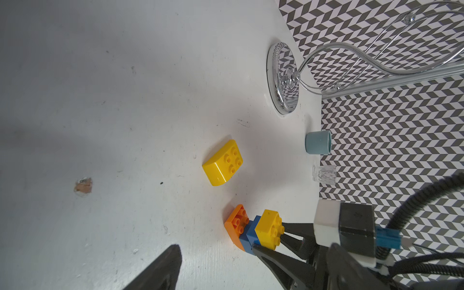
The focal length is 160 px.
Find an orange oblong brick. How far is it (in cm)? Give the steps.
Position in the image: (237, 221)
Opposite edges: (224, 224), (244, 228)
Span in pixels = sqrt((244 - 224)^2 + (228 - 224)^2) = 20 px
Real span ≈ 3.1 cm
Distance from the camera = focal length * real span / span in pixels = 160 * 3.1 / 20 = 24.8 cm
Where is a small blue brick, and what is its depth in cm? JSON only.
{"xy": [252, 236], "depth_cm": 23.0}
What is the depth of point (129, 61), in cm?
14.5
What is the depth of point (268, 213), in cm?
22.6
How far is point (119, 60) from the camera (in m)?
0.14
